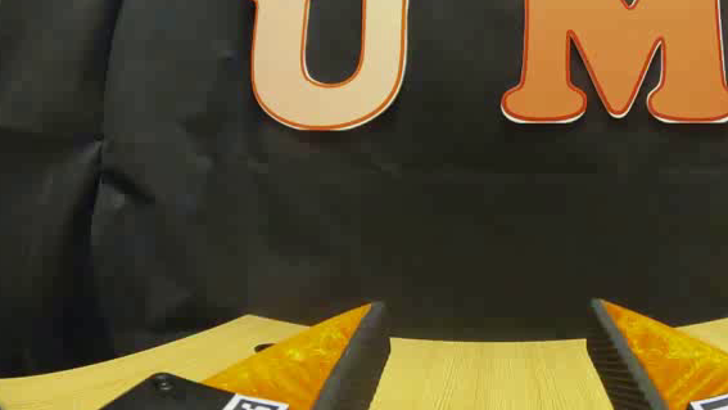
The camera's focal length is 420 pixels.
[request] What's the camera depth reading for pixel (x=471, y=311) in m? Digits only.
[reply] 0.536
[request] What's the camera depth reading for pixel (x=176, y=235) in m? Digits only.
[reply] 0.624
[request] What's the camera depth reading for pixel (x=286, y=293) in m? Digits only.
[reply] 0.599
